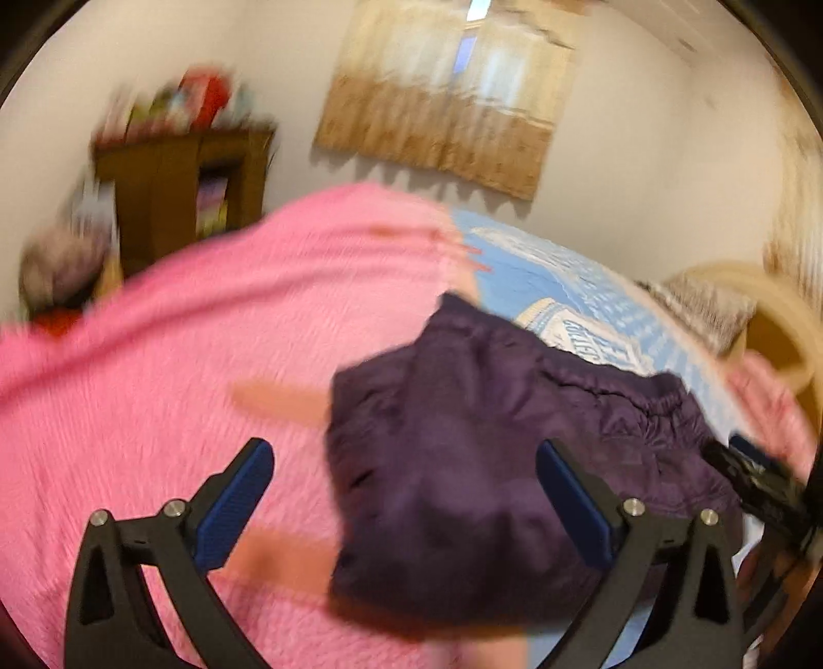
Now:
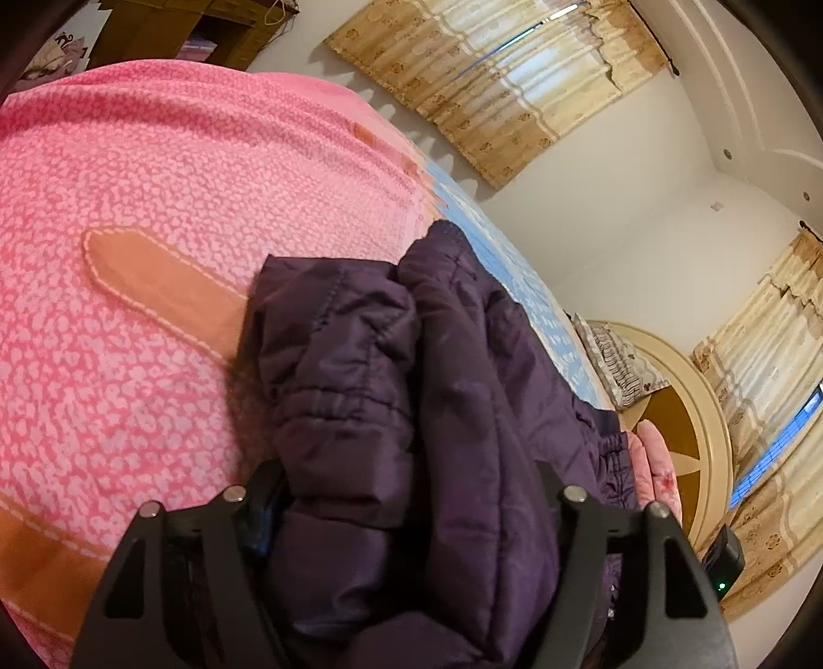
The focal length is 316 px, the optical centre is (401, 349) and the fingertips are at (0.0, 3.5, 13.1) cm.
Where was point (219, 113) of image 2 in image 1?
[269, 283]
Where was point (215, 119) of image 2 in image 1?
[268, 289]
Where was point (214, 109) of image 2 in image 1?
[264, 282]
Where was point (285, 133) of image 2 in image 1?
[319, 271]
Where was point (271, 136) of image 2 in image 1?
[311, 280]
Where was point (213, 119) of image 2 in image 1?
[268, 290]
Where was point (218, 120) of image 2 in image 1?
[271, 288]
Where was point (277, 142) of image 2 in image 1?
[317, 282]
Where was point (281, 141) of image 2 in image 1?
[319, 280]
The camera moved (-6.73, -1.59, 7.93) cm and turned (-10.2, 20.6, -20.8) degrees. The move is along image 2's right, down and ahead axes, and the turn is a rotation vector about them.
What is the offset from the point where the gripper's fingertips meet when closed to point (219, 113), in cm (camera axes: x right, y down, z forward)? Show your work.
Same point in image 1: (269, 283)
Lens distortion: too large to triangulate
Estimated depth: about 15.2 cm
Right of the camera: about -13.2 cm
Down from the camera: about -17.2 cm
From the fingertips = (right, down, depth) - fingertips = (-13.2, -17.2, 15.2) - (0.0, 3.5, 13.1) = (-13.2, -20.7, 2.1) cm
If I closed now, would that point be between the fingertips? no
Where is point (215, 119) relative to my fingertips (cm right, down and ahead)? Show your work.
Same point in image 1: (268, 289)
Lens distortion: too large to triangulate
Estimated depth: about 14.9 cm
Right of the camera: about -13.2 cm
Down from the camera: about -16.3 cm
From the fingertips = (right, down, depth) - fingertips = (-13.2, -16.3, 14.9) - (0.0, 3.5, 13.1) = (-13.2, -19.8, 1.8) cm
If I closed now, would that point be between the fingertips? no
